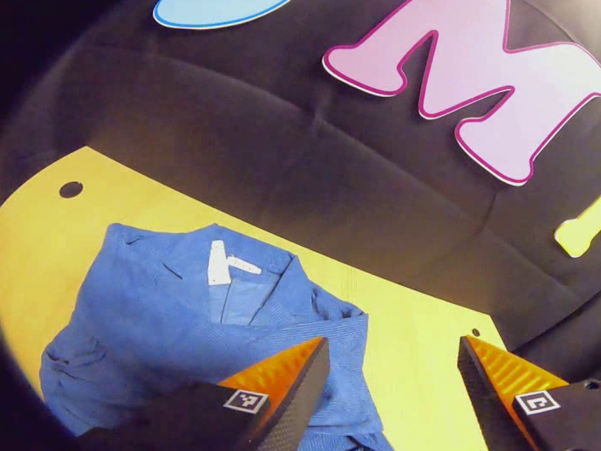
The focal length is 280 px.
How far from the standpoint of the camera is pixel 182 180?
0.440m

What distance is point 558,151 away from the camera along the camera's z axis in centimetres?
29.6

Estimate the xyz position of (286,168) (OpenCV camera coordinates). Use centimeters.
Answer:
(-2.5, -9.7, 40.9)

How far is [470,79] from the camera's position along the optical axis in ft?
0.901

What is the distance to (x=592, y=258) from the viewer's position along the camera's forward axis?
1.070ft

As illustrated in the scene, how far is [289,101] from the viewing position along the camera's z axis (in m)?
0.342

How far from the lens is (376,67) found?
0.292 m

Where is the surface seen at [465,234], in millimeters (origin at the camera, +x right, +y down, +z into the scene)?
(311, 16, 447)

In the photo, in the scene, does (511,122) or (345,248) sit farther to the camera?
(345,248)

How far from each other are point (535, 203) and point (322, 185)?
0.409m

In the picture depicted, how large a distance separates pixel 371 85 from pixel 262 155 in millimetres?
191

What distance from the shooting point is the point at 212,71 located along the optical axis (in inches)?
12.44

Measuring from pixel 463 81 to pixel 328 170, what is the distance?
251mm

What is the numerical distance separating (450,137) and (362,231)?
0.777 ft

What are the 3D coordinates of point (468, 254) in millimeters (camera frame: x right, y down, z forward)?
(342, 66, 475)

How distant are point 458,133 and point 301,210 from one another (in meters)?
0.286

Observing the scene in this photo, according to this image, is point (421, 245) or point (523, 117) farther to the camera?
point (421, 245)

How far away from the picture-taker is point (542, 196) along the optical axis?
359 mm

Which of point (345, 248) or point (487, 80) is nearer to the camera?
point (487, 80)

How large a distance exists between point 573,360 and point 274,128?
82.1cm

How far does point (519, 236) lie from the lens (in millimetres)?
425
